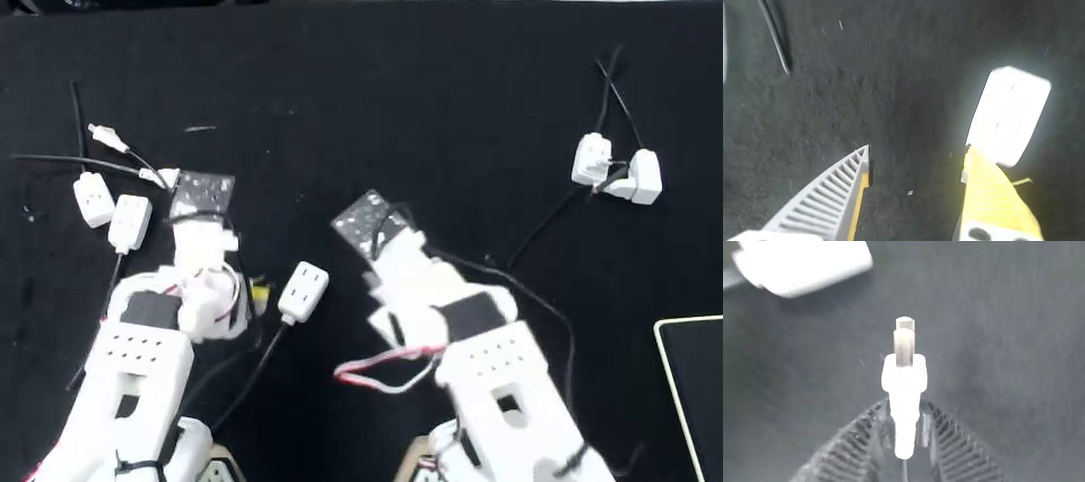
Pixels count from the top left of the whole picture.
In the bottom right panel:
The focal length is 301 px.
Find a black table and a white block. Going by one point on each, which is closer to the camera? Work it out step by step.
Black table: at (1036, 313), depth ≈ 16.2 cm
White block: at (800, 251), depth ≈ 12.9 cm
Depths: 12.9 < 16.2
Closer: white block
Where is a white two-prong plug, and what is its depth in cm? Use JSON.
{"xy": [904, 378], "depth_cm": 11.1}
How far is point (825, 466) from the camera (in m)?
0.086
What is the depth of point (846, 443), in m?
0.095
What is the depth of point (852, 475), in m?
0.084
